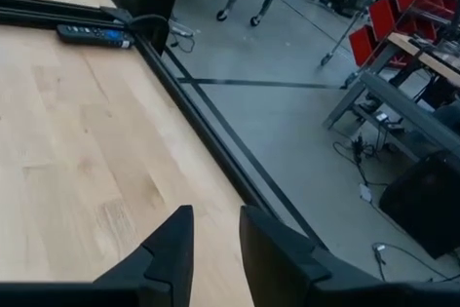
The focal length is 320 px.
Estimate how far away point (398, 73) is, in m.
2.52
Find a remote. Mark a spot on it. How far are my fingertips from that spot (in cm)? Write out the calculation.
Where the fingertips would meet: pixel (218, 216), depth ~ 10.9 cm
Remote: pixel (74, 34), depth ~ 53.0 cm
Ahead = object depth - fingertip depth = 53.0 - 10.9 = 42.1 cm
Right of the fingertips ~ -20.2 cm
Down from the fingertips ~ -23.7 cm
Distance = sqrt(ahead**2 + right**2 + down**2) = sqrt(42.1**2 + (-20.2)**2 + (-23.7)**2) = 52.4 cm
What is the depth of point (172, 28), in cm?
292.0
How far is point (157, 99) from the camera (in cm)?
52.1
